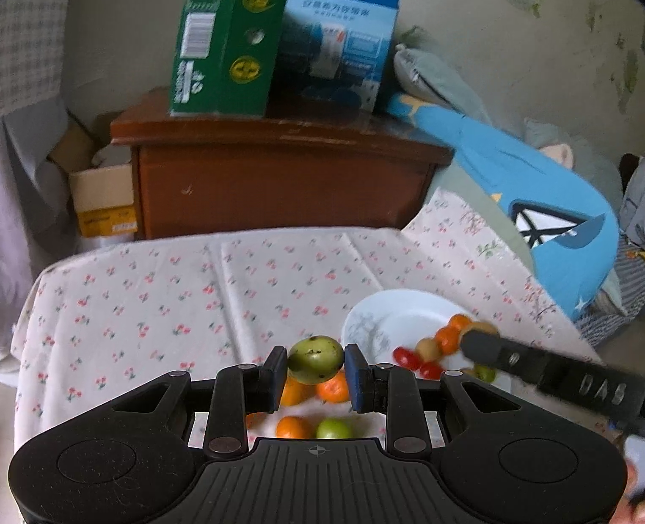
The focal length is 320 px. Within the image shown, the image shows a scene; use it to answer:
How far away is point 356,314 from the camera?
346 mm

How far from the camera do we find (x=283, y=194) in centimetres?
43.4

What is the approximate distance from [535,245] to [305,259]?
31.0 cm

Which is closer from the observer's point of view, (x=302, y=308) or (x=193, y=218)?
(x=302, y=308)

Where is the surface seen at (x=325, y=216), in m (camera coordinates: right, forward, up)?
(0.005, 0.486, 0.070)

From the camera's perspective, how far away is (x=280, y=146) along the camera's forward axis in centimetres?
38.2

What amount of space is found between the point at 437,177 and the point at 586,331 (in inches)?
13.86

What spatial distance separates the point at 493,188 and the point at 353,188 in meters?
0.211

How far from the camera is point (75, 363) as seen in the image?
223 mm

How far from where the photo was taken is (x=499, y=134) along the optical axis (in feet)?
1.311

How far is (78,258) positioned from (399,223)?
515mm

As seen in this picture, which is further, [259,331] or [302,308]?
[302,308]

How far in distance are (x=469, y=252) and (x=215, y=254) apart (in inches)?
14.32

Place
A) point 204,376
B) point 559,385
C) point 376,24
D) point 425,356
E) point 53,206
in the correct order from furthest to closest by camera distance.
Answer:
point 376,24
point 53,206
point 425,356
point 204,376
point 559,385

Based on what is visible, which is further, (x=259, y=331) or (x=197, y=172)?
(x=197, y=172)

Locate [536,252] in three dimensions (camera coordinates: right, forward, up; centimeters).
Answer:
(27.5, 34.1, 1.5)

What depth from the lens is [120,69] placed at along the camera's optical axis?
528 millimetres

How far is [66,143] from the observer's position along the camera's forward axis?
1.415 feet

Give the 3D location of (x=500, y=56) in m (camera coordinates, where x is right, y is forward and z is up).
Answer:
(0.594, 0.765, 0.692)

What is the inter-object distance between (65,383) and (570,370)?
40.0 cm

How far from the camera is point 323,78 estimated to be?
1.824ft

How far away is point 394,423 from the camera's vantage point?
0.067 m

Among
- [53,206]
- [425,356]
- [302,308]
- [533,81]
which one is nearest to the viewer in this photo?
[425,356]
